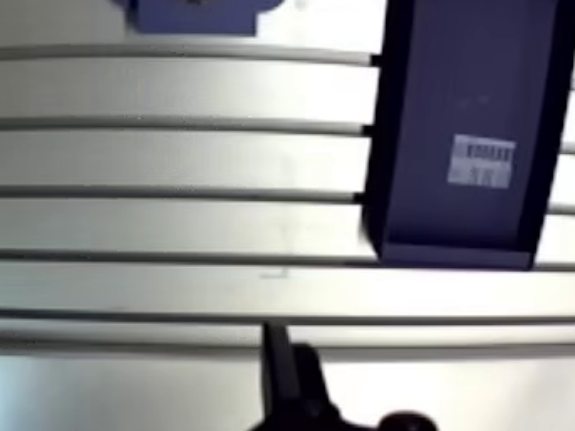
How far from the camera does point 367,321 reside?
50.5 centimetres

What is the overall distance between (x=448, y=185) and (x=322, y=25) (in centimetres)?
14.5

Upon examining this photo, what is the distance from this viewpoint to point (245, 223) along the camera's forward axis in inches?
18.08

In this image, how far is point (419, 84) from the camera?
43.2cm

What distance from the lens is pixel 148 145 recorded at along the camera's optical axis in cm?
43.0

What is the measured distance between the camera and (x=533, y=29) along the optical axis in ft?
1.40

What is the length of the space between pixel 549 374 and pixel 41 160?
45.7 centimetres

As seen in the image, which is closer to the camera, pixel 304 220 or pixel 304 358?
pixel 304 358

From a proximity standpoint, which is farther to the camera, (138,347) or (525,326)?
(525,326)

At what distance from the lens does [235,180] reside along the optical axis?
447mm

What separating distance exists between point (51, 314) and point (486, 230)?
1.118 feet

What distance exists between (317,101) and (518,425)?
35.0 centimetres

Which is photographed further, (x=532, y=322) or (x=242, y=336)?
(x=532, y=322)

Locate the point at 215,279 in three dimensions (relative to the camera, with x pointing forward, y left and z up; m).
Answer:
(0.471, 0.053, -0.047)

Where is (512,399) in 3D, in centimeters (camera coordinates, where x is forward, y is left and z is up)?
(53.4, -20.4, -16.0)

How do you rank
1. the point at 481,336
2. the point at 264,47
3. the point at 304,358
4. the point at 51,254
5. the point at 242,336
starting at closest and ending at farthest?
the point at 304,358, the point at 264,47, the point at 51,254, the point at 242,336, the point at 481,336

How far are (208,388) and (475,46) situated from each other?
0.33 m

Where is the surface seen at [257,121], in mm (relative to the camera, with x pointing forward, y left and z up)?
(441, 20, 65)

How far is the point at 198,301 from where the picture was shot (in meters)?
0.47

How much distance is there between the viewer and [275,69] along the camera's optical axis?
423 mm

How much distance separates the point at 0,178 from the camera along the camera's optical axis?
42.4 cm

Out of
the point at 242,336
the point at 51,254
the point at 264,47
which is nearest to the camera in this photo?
the point at 264,47

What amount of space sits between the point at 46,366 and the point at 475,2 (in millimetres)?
419
